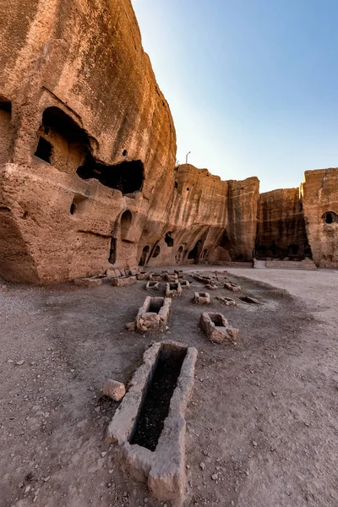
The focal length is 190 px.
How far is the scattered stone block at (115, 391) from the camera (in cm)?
247.7
